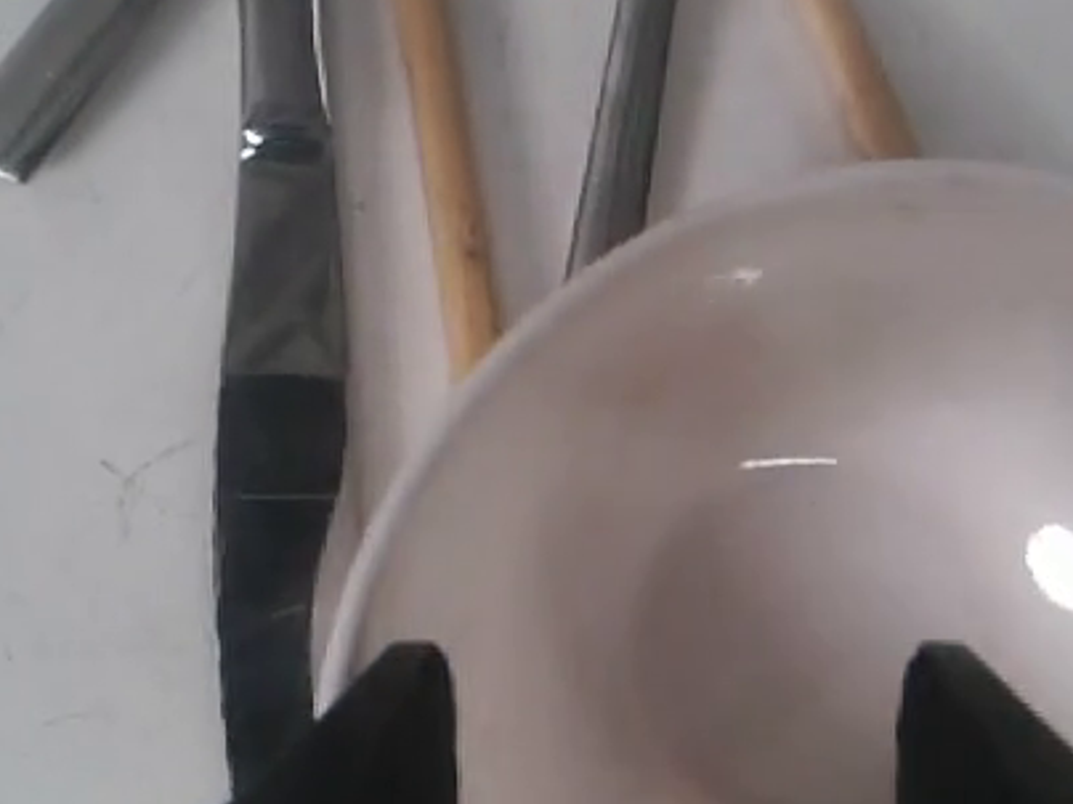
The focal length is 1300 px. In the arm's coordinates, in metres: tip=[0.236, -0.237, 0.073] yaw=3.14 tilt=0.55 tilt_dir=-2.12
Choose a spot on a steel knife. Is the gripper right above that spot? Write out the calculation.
Steel knife: pixel (277, 314)
Spot straight below the gripper: (589, 692)
Error right in the image ≈ -0.036 m
Error up in the image ≈ 0.044 m
Image right, in the arm's axes = (cos(yaw), sin(yaw)) = (cos(3.14), sin(3.14)) = (-1.000, 0.002)
Image up, in the arm's axes = (-sin(yaw), cos(yaw)) = (-0.002, -1.000)
Move = error right × image right + error up × image up = -0.036 × (-1.000, 0.002) + 0.044 × (-0.002, -1.000) = (0.036, -0.044) m
New position = tip + move = (0.236, -0.237) + (0.036, -0.044) = (0.272, -0.281) m
Length of the move = √(0.036² + (-0.044)²) = 0.057 m
Lined up (within 0.02 m)? 0.057 ≥ 0.02, so no
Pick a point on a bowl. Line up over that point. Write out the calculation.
Bowl: pixel (962, 476)
Spot straight below the gripper: (589, 692)
Error right in the image ≈ 0.048 m
Error up in the image ≈ 0.025 m
Image right, in the arm's axes = (cos(yaw), sin(yaw)) = (cos(3.14), sin(3.14)) = (-1.000, 0.002)
Image up, in the arm's axes = (-sin(yaw), cos(yaw)) = (-0.002, -1.000)
Move = error right × image right + error up × image up = 0.048 × (-1.000, 0.002) + 0.025 × (-0.002, -1.000) = (-0.048, -0.025) m
New position = tip + move = (0.236, -0.237) + (-0.048, -0.025) = (0.188, -0.262) m
Length of the move = √((-0.048)² + (-0.025)²) = 0.054 m
Lined up to begin with (within 0.02 m)? 0.054 ≥ 0.02, so no
